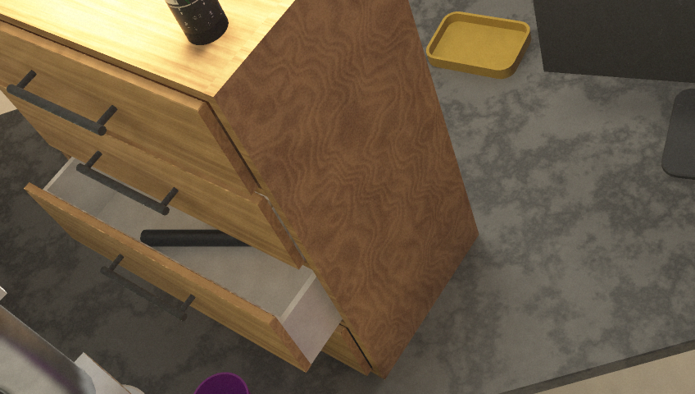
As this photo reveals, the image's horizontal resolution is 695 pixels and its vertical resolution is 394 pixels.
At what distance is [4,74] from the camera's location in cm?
109.8

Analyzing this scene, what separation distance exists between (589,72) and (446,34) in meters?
0.372

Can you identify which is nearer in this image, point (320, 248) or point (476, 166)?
point (320, 248)

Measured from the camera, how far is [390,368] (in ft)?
4.173

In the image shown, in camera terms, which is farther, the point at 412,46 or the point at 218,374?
the point at 218,374

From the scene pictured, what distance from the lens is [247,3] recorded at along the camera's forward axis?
0.844 meters

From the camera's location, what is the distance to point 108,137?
1050 mm

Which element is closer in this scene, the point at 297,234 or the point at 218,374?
the point at 297,234

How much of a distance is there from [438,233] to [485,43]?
1.585ft

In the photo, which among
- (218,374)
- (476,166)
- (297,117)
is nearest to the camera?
(297,117)

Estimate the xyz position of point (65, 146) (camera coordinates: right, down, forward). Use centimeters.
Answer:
(-39.0, -7.0, 122.0)

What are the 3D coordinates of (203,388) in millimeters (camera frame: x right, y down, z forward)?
(-204, 272, 1255)

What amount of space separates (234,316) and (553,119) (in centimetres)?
65.3

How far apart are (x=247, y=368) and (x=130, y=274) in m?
0.306

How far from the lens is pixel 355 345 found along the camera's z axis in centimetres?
120.2

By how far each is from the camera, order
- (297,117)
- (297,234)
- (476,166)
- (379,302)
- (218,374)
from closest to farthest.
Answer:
(297,117)
(297,234)
(379,302)
(218,374)
(476,166)

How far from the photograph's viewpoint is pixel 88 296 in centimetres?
151.1

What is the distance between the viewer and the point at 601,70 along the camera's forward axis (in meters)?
1.303

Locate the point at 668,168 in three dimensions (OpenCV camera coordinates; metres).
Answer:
(0.481, -0.042, 1.324)

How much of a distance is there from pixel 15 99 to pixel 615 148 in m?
0.886

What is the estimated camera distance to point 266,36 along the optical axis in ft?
2.663

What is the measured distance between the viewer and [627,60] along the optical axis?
4.159 feet

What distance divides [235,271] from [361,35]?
44.8 cm
